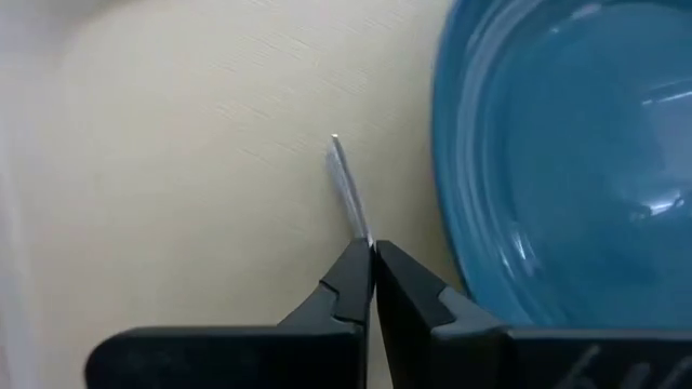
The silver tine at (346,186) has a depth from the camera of 0.135m.
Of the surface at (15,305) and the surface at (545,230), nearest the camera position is the surface at (15,305).
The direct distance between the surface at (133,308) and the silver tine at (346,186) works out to 0.085m.
